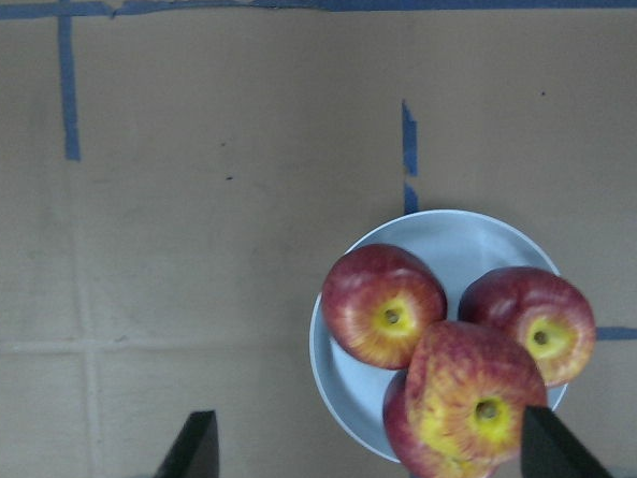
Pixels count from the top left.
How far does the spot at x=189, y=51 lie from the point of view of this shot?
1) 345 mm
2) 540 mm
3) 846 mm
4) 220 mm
1
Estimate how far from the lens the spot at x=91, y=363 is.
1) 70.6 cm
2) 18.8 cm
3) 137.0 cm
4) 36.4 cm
4
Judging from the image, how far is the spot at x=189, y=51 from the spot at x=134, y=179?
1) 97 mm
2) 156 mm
1
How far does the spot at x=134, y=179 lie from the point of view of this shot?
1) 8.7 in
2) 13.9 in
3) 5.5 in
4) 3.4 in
2
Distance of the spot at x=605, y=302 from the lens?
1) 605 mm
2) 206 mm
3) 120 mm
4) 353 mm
4
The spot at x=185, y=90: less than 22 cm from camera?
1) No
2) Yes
1
